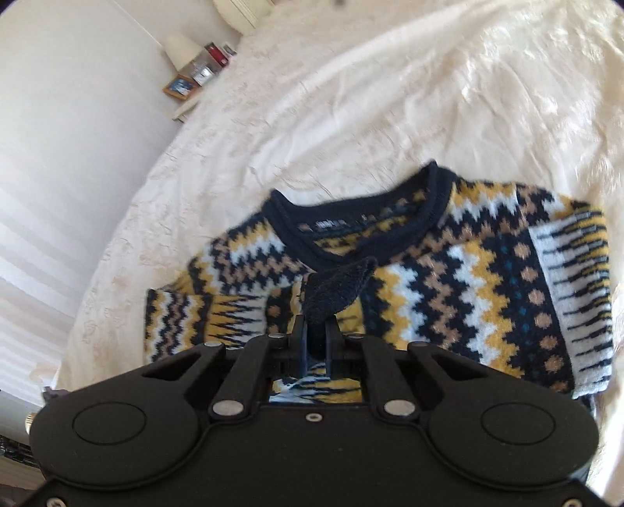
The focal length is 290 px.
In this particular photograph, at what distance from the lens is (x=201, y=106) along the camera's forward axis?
78.8cm

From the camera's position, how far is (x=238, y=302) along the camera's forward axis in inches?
11.50

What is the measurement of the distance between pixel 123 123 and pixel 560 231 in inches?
67.60

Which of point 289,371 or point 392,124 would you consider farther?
point 392,124

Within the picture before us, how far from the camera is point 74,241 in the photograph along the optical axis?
971 mm

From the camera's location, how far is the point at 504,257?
0.18m

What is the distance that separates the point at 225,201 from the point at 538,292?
37.1 centimetres

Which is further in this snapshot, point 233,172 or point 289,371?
point 233,172

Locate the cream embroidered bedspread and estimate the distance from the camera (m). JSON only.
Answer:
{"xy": [351, 98], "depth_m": 0.375}

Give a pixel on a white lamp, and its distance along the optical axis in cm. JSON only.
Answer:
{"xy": [181, 47], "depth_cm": 119.9}

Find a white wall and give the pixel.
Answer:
(59, 156)

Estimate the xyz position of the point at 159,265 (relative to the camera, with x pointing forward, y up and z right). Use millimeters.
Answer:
(430, -12, -258)

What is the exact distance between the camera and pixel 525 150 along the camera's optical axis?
0.656 feet

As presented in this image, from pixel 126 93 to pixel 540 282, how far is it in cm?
181.4

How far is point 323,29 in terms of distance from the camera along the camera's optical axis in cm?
66.1

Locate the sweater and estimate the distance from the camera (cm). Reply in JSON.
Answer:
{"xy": [449, 293], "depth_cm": 19.0}

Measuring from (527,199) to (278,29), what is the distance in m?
1.06

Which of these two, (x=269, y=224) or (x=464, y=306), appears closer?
(x=464, y=306)

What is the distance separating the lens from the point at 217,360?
8.2 centimetres

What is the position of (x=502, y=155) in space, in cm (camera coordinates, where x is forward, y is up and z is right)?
(21.3, 9.3, 16.9)

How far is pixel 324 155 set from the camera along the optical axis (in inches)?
12.97
